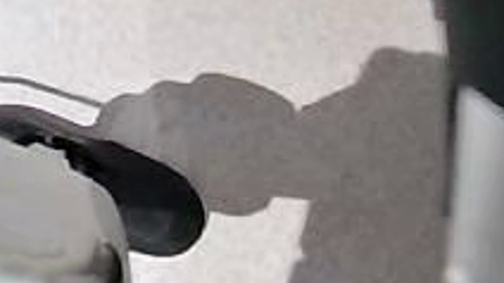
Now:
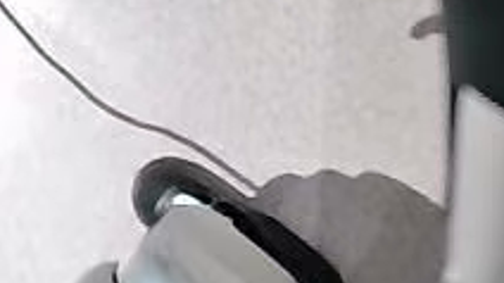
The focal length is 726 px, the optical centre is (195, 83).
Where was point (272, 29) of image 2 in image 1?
out of view
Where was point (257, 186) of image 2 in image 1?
[95, 114]
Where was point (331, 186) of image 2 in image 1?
[167, 97]
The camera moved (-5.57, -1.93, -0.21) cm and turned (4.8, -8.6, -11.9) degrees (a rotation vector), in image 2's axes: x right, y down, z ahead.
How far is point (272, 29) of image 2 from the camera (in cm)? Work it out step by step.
Match in image 1: out of view, so can't triangulate
Depth by eye: about 62.1 cm
